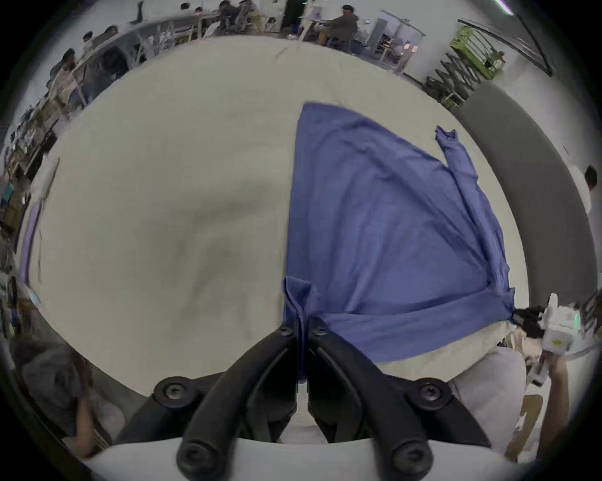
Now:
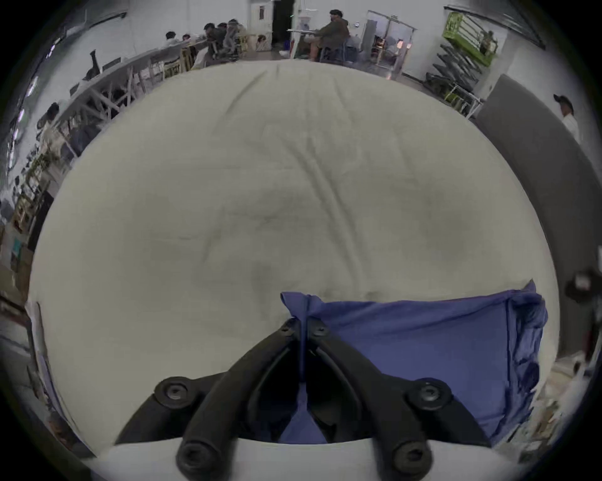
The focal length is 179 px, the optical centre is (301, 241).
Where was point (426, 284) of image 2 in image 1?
[393, 133]
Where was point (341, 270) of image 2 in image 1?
[347, 109]
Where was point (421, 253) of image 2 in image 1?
[389, 123]
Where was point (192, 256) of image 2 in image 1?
[270, 89]
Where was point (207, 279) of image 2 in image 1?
[280, 95]
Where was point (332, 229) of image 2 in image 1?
[342, 99]
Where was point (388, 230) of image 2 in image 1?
[370, 109]
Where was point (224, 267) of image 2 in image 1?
[290, 94]
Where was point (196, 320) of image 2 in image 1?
[272, 104]
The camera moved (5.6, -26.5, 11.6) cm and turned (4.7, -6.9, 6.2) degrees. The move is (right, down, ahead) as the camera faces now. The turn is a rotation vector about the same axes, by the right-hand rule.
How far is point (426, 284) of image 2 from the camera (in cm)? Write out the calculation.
Same point in image 1: (393, 133)
Lens distortion: too large to triangulate
Depth ≈ 16.5 cm
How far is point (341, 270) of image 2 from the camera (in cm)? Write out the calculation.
Same point in image 1: (347, 109)
Lens distortion: too large to triangulate
Depth ≈ 16.5 cm
